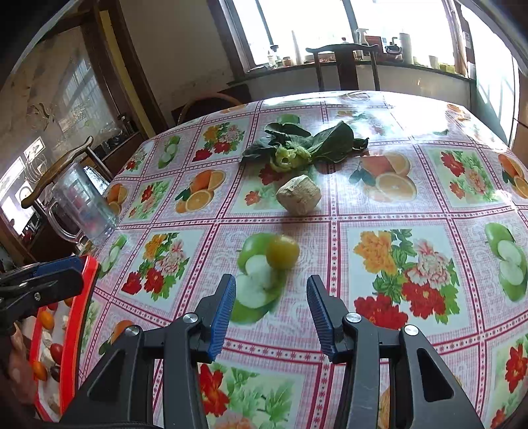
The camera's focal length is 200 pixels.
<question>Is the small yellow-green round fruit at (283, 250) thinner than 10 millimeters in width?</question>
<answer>no</answer>
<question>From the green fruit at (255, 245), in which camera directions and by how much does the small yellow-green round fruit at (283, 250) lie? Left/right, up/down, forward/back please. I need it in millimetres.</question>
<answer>23 millimeters to the right; 1 millimeter down; 36 millimeters back</answer>
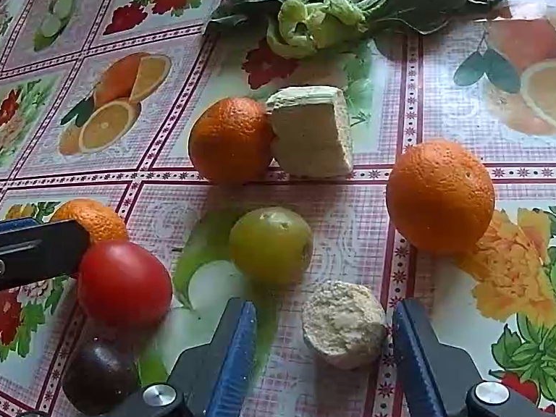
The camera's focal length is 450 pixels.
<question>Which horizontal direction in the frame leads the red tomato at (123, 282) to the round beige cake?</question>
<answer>right</answer>
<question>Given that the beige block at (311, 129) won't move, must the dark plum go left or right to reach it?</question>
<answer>right</answer>
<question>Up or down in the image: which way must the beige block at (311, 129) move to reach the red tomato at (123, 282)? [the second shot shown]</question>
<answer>down</answer>
